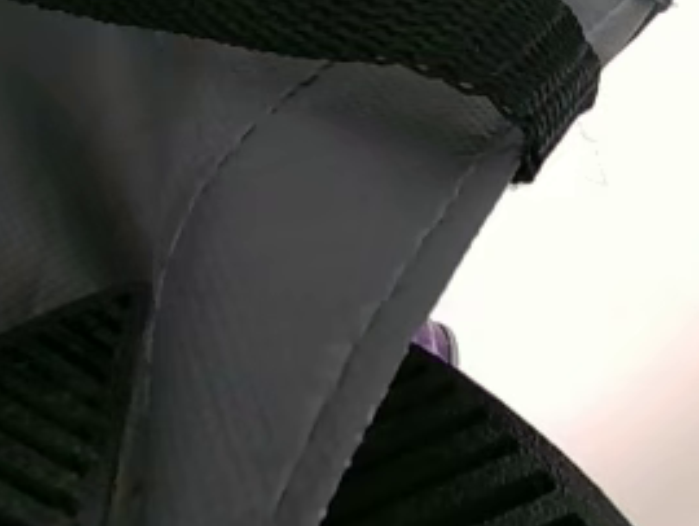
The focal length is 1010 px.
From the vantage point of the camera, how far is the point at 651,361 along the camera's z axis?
1.423ft

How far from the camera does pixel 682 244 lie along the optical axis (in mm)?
453

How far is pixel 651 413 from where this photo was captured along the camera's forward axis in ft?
1.407

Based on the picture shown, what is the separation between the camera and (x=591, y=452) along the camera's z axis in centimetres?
41.1

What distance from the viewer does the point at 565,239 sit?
1.389 ft

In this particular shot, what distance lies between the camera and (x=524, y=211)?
1.364ft

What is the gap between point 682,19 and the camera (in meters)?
0.477

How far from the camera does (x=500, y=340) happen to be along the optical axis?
40.0 centimetres

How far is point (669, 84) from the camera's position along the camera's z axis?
466mm
